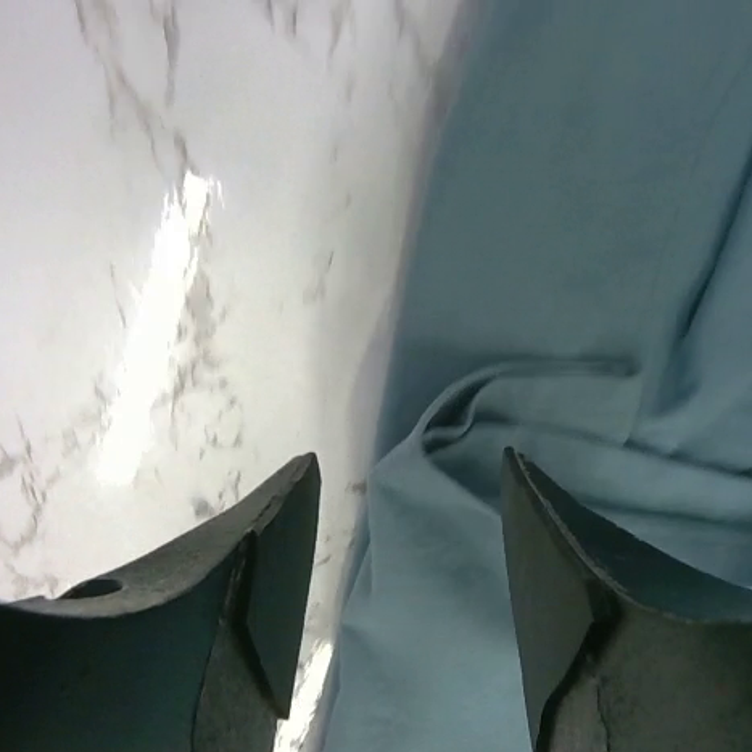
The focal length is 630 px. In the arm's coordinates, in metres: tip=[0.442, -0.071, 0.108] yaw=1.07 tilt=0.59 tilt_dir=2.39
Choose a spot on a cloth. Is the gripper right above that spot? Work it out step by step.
Cloth: pixel (661, 298)
Where the gripper would land: (370, 364)
Offset right in the picture ≈ 0.107 m
Offset up in the picture ≈ 0.023 m
Picture right, in the arm's axes = (cos(yaw), sin(yaw)) = (cos(1.07), sin(1.07)) = (0.480, 0.877)
Picture up, in the arm's axes = (-sin(yaw), cos(yaw)) = (-0.877, 0.480)
Move = offset right × picture right + offset up × picture up = 0.107 × (0.480, 0.877) + 0.023 × (-0.877, 0.480) = (0.031, 0.105) m
Goal = tip + move = (0.442, -0.071) + (0.031, 0.105) = (0.473, 0.034) m
Length of the move = √(0.031² + 0.105²) = 0.109 m
Lined up (within 0.02 m)? 0.109 ≥ 0.02, so no
